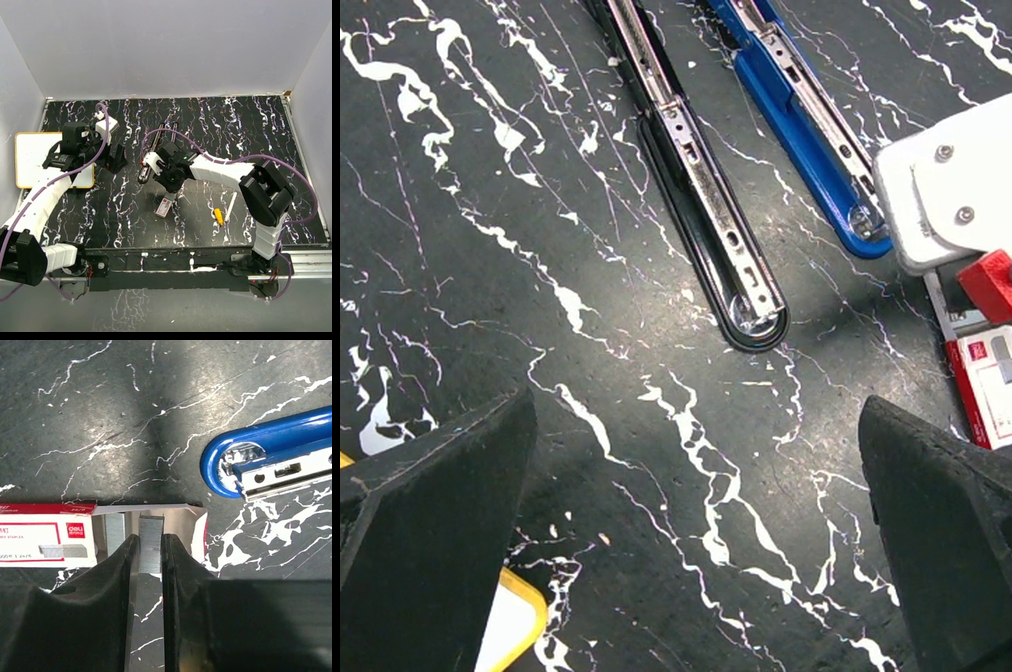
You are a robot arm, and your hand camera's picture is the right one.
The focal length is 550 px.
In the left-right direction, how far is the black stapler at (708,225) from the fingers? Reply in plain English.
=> 0.5 centimeters right, roughly.
